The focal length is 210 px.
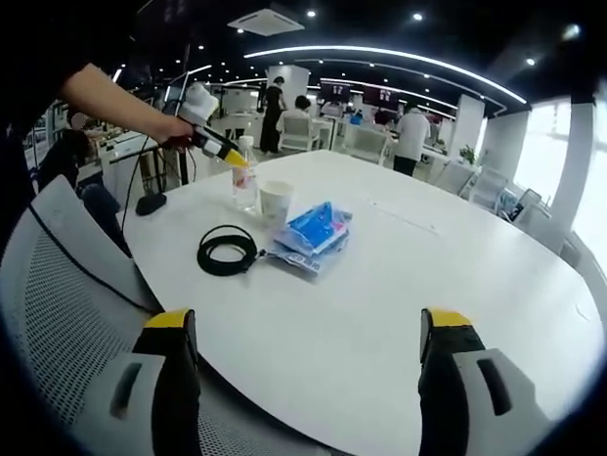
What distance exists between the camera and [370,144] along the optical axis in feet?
8.184

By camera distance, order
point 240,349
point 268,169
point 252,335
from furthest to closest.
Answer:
point 268,169 > point 252,335 > point 240,349

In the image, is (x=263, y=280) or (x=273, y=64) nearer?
(x=263, y=280)

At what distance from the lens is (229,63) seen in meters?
4.278

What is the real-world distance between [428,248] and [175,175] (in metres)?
2.243

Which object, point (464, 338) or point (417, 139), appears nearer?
point (464, 338)

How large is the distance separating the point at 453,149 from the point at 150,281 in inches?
228.53

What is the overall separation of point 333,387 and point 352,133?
287.2 cm

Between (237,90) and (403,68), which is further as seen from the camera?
(237,90)

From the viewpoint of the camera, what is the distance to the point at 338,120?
3266mm

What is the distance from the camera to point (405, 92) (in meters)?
4.359

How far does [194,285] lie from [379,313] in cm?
29.0

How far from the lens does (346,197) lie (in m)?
0.638

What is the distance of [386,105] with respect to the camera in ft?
8.528

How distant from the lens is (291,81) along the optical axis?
476.4 centimetres

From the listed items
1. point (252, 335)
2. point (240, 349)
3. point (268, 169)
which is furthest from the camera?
point (268, 169)

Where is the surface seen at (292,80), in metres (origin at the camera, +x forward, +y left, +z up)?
(4.747, 0.320, 4.132)

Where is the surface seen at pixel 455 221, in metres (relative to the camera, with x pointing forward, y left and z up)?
(0.604, -0.548, 0.020)

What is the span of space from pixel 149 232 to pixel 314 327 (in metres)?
0.392

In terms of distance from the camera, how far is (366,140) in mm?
2493

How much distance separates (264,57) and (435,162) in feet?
16.780

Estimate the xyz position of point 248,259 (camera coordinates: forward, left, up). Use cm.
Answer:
(33.1, 9.0, -5.3)

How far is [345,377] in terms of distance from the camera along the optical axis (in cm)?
19.5
